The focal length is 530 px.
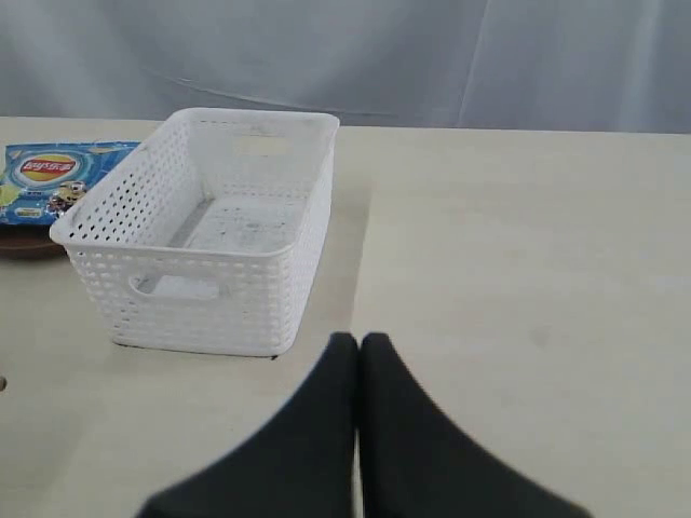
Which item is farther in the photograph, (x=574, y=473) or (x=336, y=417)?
(x=574, y=473)

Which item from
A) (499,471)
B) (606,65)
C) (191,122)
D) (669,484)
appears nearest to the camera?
(499,471)

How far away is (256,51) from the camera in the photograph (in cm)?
100.4

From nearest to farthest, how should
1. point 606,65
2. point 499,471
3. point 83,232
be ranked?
point 499,471, point 83,232, point 606,65

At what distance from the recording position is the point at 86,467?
0.287 m

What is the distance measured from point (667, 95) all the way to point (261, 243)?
820 mm

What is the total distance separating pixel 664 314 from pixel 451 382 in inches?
6.87

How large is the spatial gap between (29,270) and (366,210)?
0.934 ft

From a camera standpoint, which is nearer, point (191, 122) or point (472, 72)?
point (191, 122)

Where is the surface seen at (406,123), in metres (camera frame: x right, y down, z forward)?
(0.122, -0.225, 1.049)

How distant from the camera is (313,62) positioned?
100.6 centimetres

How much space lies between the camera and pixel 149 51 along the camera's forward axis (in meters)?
1.014

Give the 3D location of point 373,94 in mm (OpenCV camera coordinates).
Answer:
(55, -276, 1026)

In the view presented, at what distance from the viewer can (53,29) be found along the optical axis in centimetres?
99.5

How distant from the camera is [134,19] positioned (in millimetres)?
984

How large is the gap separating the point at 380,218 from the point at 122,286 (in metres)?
0.243

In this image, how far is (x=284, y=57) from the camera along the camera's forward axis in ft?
3.299

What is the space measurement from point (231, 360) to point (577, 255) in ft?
0.957

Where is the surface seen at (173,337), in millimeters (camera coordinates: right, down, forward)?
(-111, 65, 346)

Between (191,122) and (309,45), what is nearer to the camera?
(191,122)

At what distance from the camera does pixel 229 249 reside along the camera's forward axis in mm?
445

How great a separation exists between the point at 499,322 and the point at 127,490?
255mm

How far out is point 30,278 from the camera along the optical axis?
0.415 m
